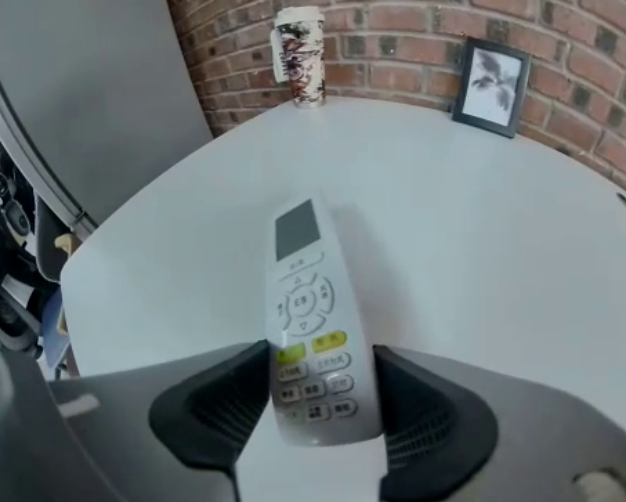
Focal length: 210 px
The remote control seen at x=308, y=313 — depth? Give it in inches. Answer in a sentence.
From the lens, the remote control seen at x=308, y=313 is about 3.9 in away.
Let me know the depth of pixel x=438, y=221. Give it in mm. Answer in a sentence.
Pixel x=438, y=221 appears at a camera distance of 155 mm.
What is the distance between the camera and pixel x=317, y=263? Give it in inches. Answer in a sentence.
Measured from the camera, pixel x=317, y=263 is 4.3 in away.
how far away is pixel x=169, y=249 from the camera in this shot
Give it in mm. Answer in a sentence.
The range from the camera to pixel x=169, y=249 is 174 mm.
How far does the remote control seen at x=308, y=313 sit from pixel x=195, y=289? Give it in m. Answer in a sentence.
Going straight from pixel x=195, y=289 to the remote control seen at x=308, y=313 covers 0.098 m.
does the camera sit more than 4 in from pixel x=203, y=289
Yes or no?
yes
